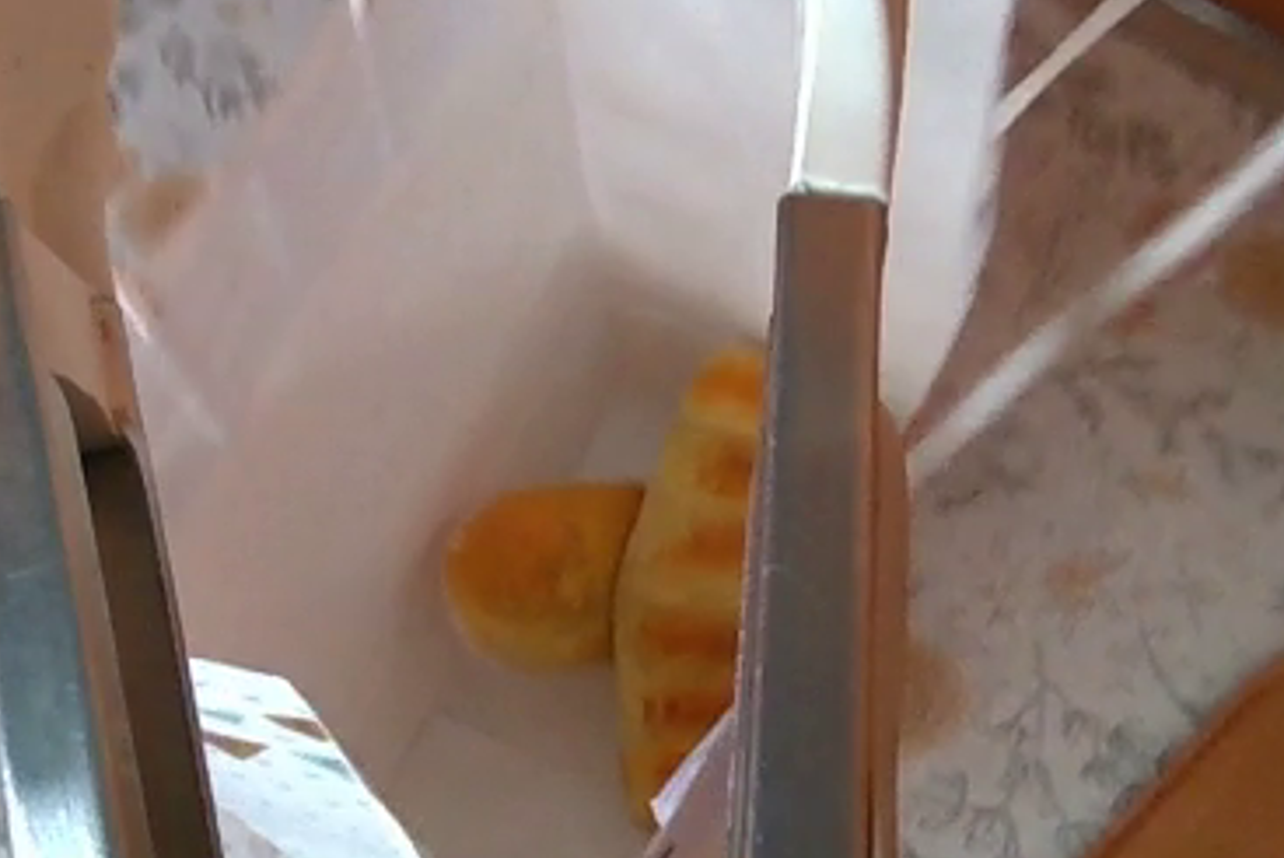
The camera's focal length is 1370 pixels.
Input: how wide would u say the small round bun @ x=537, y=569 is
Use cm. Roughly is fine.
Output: To grasp the small round bun @ x=537, y=569, the gripper must open about 5 cm.
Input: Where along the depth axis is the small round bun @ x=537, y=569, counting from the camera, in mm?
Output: The small round bun @ x=537, y=569 appears at a camera distance of 409 mm.
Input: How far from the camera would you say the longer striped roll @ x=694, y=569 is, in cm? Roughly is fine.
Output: Relative to the camera, the longer striped roll @ x=694, y=569 sits at a depth of 39 cm.
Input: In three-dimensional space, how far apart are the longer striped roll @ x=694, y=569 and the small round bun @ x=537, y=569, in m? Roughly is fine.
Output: The longer striped roll @ x=694, y=569 and the small round bun @ x=537, y=569 sit about 0.05 m from each other.
